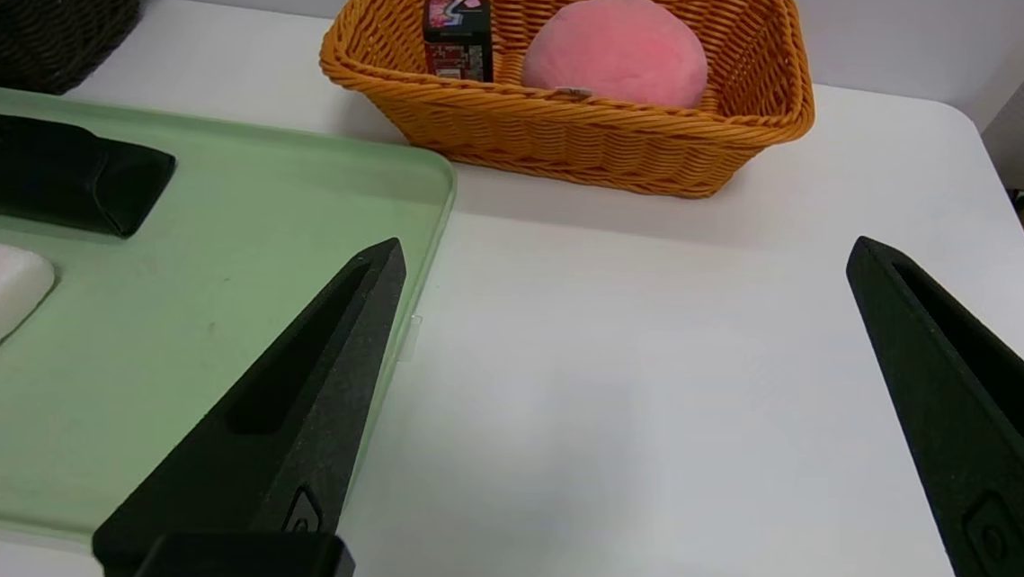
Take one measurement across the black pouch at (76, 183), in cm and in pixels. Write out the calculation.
Real size ~ 6.3 cm
Edges: (68, 227), (87, 129)
Apparent size = sqrt((87 - 68)**2 + (227 - 129)**2) = 100 px
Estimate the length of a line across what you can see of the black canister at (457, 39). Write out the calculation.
Real size ~ 3.9 cm
Edges: (424, 39), (491, 39)
Apparent size = 491 - 424 = 67 px
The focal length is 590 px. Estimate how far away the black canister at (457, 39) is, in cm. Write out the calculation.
Depth = focal length * real size / apparent size = 590 * 3.9 / 67 = 34.3 cm
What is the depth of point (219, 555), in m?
0.062
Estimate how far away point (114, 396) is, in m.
0.290
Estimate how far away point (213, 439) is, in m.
0.077
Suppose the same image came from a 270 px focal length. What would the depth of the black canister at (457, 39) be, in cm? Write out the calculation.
Depth = focal length * real size / apparent size = 270 * 3.9 / 67 = 15.7 cm
